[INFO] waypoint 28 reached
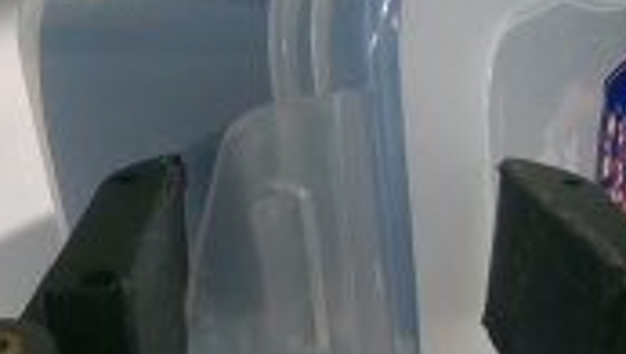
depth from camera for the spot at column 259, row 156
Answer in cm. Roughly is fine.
Maybe 10 centimetres.
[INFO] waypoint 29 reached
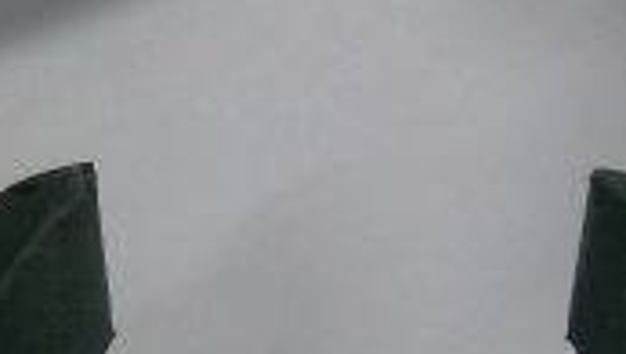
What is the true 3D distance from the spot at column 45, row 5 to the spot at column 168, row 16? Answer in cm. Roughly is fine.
3 centimetres or so.
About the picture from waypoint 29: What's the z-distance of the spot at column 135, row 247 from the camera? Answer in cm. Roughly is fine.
I'd say 17 centimetres.
